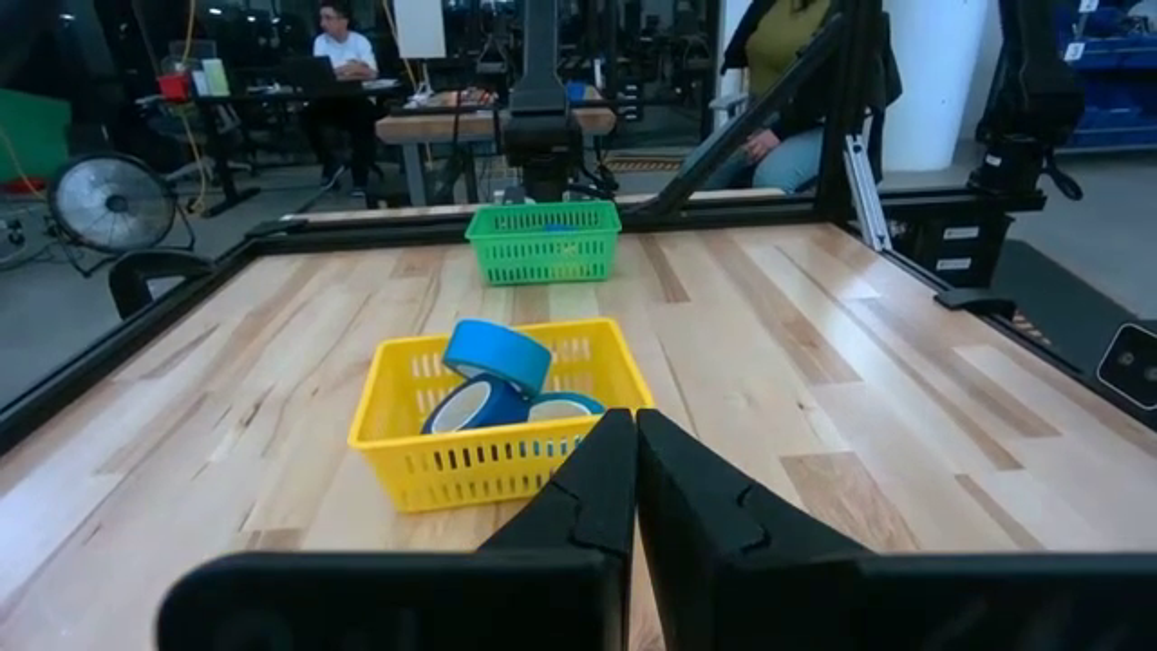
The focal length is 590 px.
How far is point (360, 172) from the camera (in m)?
4.18
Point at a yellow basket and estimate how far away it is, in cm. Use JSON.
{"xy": [489, 463], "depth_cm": 29.6}
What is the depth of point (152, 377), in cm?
45.9
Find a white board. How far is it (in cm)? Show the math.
Position in the image: (423, 29)
Edges: (397, 30), (443, 27)
Apparent span = √((443 − 397)² + (30 − 27)²) = 46 px
Actual span ≈ 15.5 cm
Distance = focal length × actual span / apparent span = 590 × 15.5 / 46 = 198.8 cm
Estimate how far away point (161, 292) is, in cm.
60.8
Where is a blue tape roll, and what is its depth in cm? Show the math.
Position in the image: (489, 349)
Edges: (451, 342), (548, 370)
Apparent span = √((548 − 451)² + (370 − 342)²) = 101 px
Actual span ≈ 5.7 cm
Distance = focal length × actual span / apparent span = 590 × 5.7 / 101 = 33.3 cm
